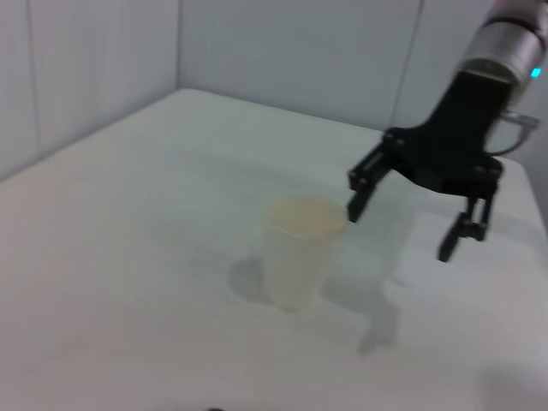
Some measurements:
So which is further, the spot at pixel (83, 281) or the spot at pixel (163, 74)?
the spot at pixel (163, 74)
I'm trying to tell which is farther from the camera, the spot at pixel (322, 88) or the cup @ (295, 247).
the spot at pixel (322, 88)
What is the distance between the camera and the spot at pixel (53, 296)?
41.5 cm
